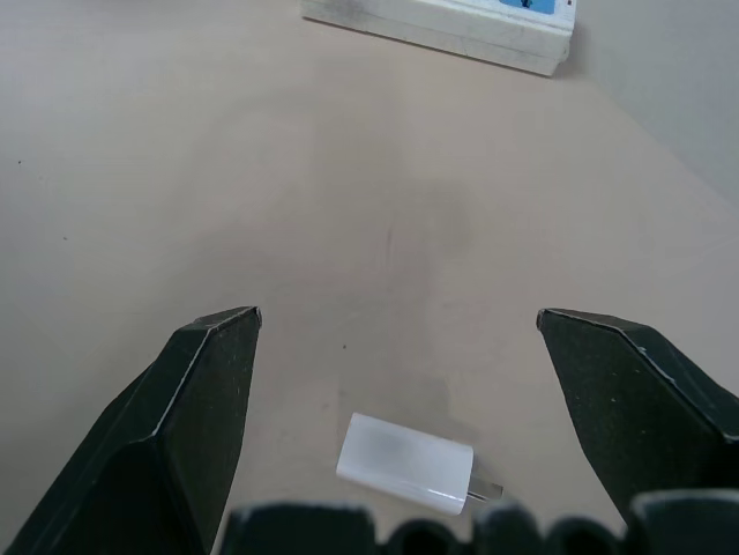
distance from camera to the point at x=484, y=29 = 29.7cm
less depth (the point at x=457, y=389 vs the point at x=131, y=407) = The point at x=131, y=407
farther from lens, the point at x=360, y=36 or the point at x=446, y=444 = The point at x=360, y=36
estimated depth of the point at x=79, y=461 = 5.6cm
